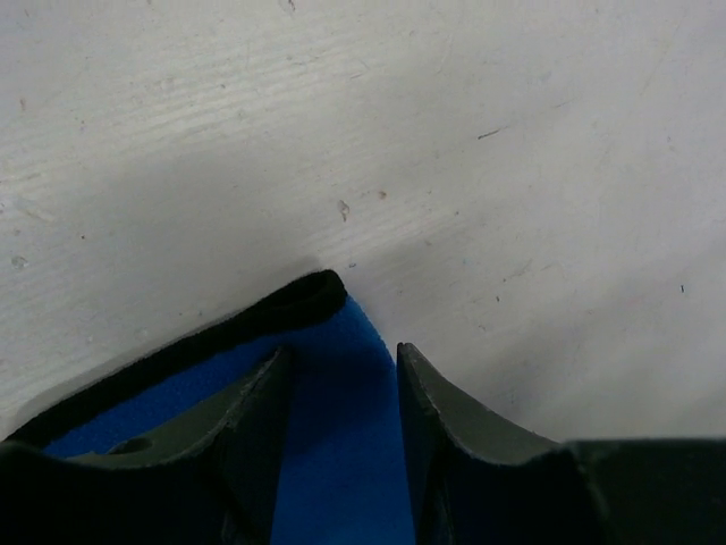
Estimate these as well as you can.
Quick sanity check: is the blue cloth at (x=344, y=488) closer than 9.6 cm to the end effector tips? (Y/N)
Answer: Y
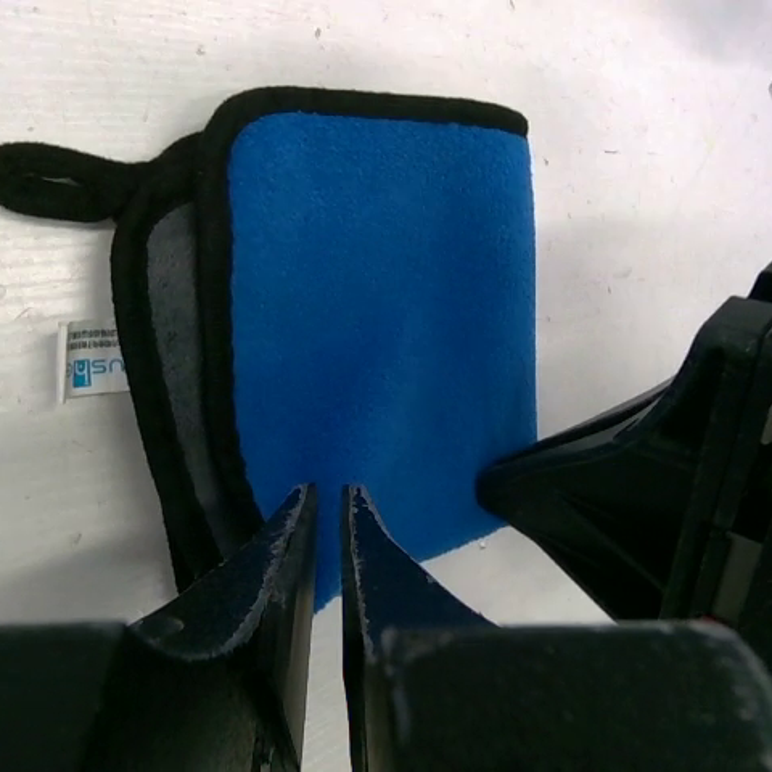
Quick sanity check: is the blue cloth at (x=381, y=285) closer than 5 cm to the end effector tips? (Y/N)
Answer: N
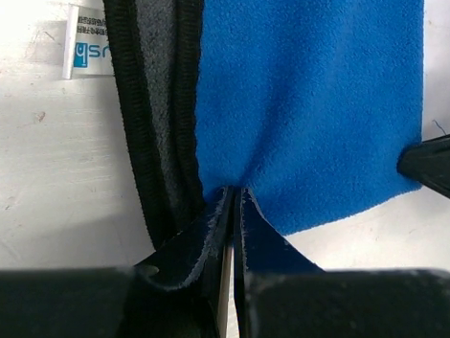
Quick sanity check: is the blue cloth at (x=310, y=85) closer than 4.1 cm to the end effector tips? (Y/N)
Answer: N
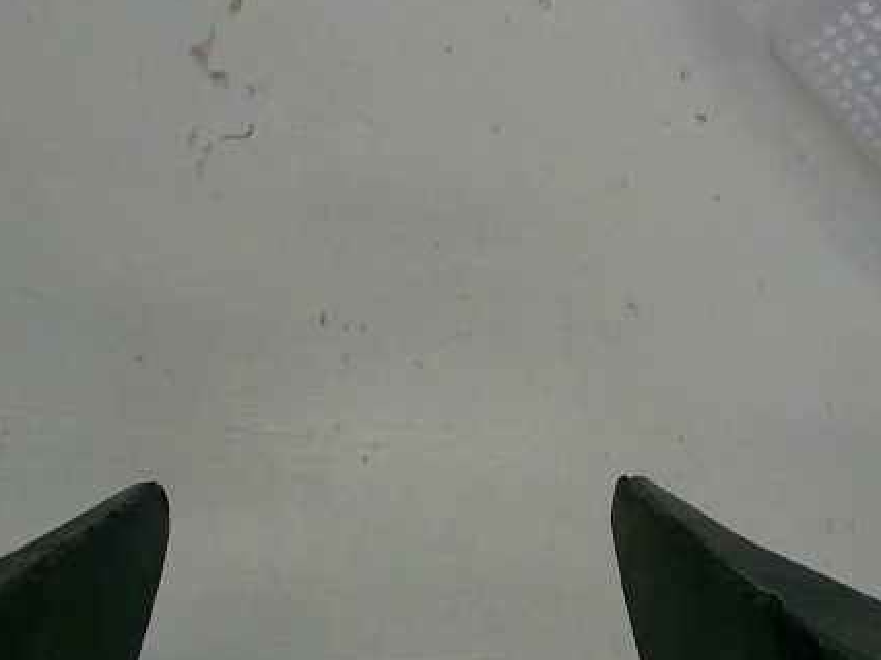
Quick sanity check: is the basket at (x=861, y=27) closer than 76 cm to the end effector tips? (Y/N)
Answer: Y
